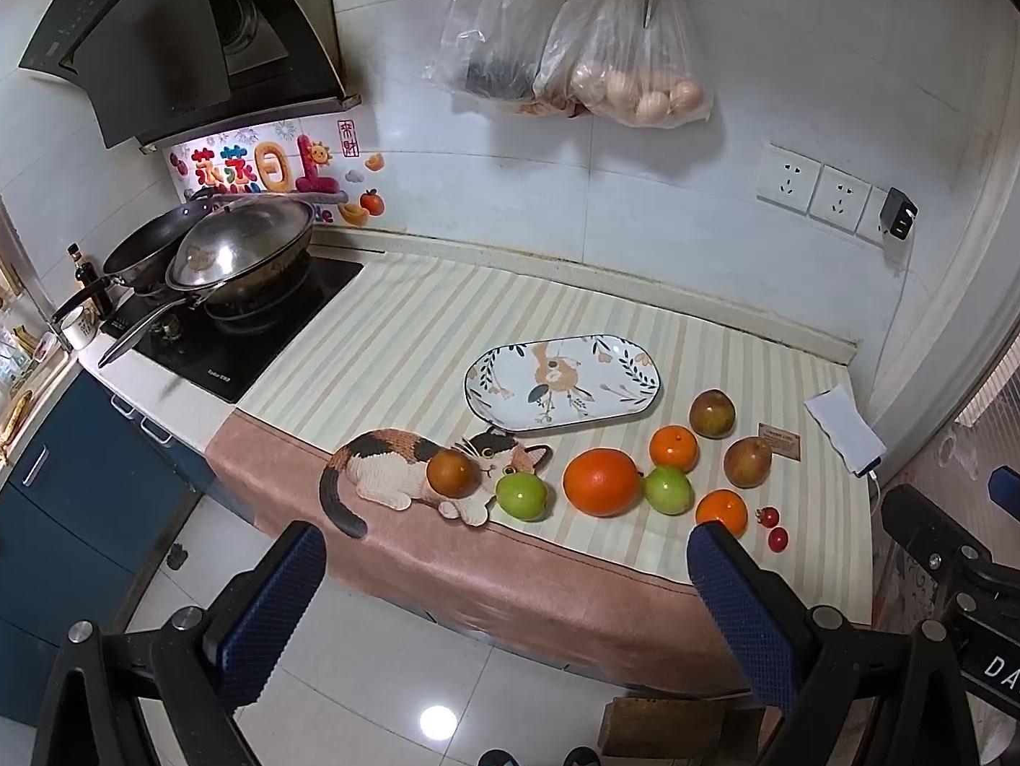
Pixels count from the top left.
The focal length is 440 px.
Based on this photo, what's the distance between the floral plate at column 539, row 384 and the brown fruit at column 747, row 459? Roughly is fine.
About 31 centimeters
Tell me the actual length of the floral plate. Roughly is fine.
About 28 centimeters
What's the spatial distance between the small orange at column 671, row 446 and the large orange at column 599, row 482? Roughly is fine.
About 12 centimeters
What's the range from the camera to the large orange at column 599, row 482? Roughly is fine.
About 47 centimeters
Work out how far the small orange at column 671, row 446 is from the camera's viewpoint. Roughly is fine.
About 52 centimeters
